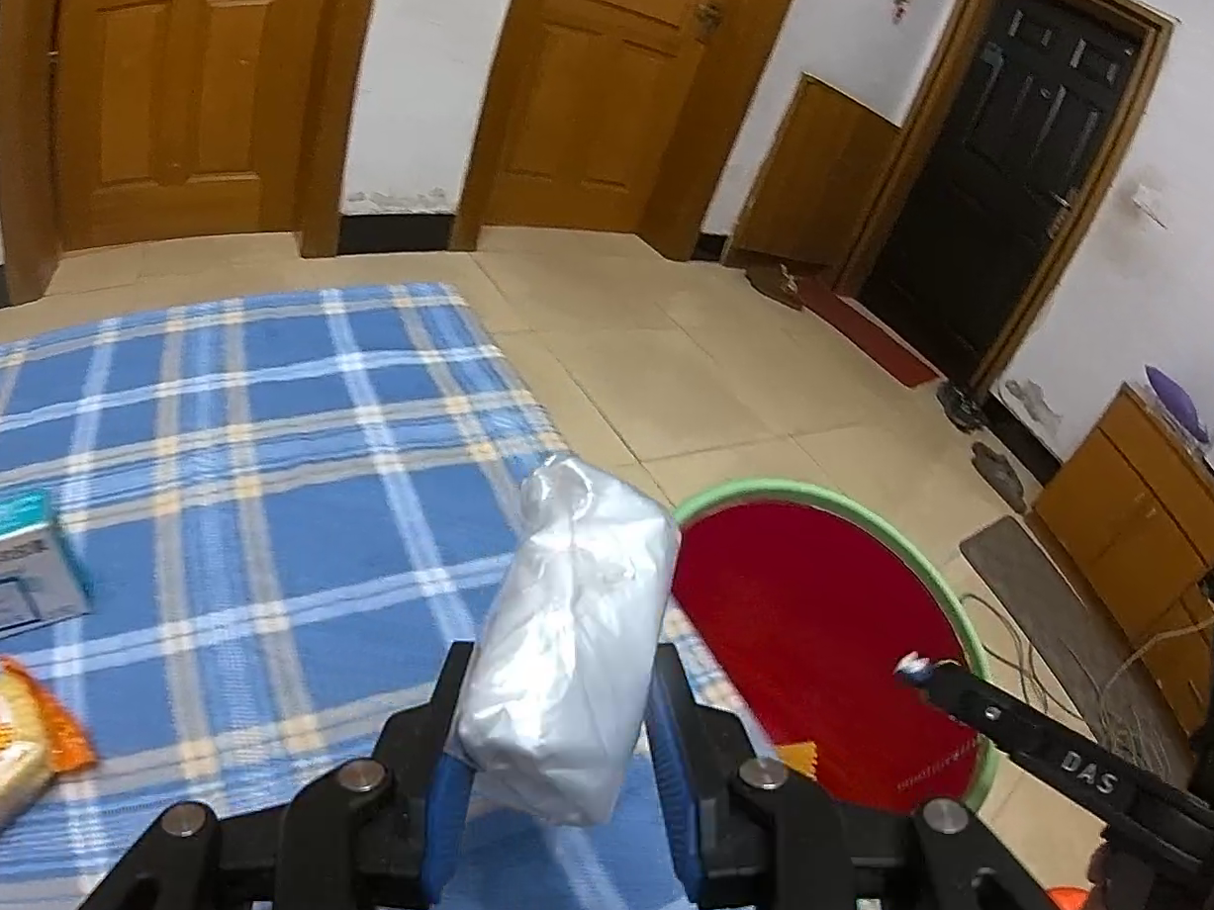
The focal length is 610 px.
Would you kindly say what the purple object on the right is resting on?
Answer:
The purple object is on top of the wooden cabinet.
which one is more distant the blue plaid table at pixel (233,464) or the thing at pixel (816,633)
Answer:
Measured from the camera, the farther of the blue plaid table at pixel (233,464) and the thing at pixel (816,633) is the thing at pixel (816,633).
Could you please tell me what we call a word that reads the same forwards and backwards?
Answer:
A palindrome
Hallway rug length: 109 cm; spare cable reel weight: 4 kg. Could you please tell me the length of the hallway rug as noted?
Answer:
The hallway rug is noted as 109 cm long.
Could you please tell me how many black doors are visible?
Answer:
There is one black door.
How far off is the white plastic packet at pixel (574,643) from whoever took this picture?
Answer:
Relative to the camera, the white plastic packet at pixel (574,643) sits at a depth of 10.2cm.
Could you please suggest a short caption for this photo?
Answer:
Gripper holding a shiny silvery-white package
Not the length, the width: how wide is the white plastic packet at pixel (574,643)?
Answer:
The width across the white plastic packet at pixel (574,643) works out to 3.1cm.
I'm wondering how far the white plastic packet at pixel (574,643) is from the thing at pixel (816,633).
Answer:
In the real scene, the thing at pixel (816,633) and the white plastic packet at pixel (574,643) are separated by 38.5cm, point to point.
